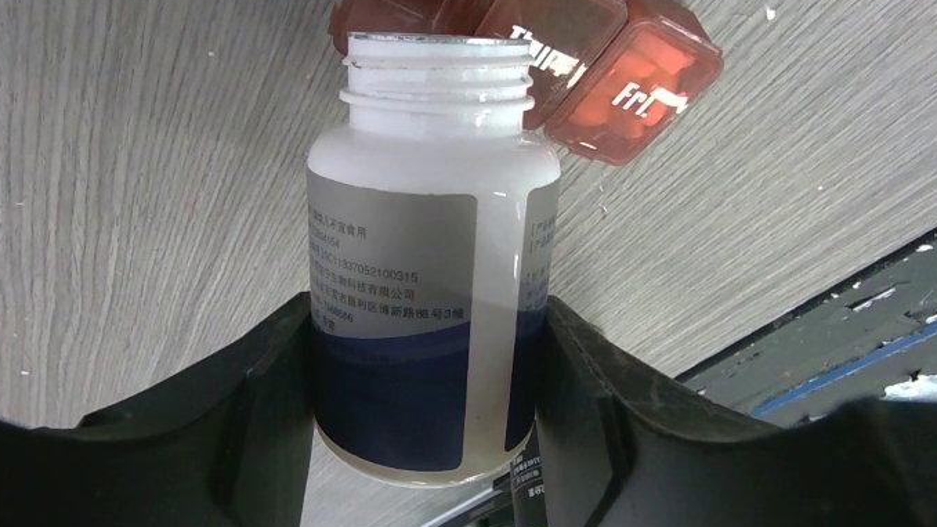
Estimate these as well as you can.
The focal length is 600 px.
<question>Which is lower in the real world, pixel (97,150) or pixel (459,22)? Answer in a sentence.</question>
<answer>It's pixel (97,150).</answer>
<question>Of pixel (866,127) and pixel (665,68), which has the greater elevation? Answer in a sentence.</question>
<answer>It's pixel (665,68).</answer>
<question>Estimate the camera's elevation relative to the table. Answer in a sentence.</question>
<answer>The camera is at 5.5 inches.</answer>
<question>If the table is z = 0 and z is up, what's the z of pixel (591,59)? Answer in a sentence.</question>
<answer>Its height is 0.9 inches.</answer>
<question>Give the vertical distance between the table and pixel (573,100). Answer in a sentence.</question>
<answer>Its height is 1.0 inches.</answer>
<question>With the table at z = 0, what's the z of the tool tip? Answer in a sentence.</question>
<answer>The drop is 2.2 inches.</answer>
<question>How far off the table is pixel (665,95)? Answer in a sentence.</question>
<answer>It's 0.9 inches up.</answer>
